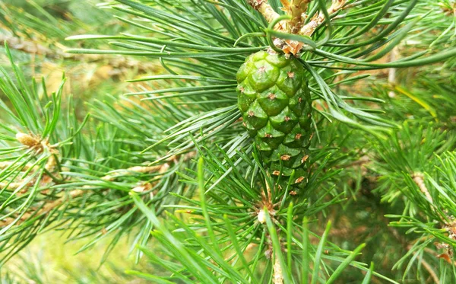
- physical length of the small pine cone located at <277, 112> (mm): 41
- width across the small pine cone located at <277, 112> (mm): 21
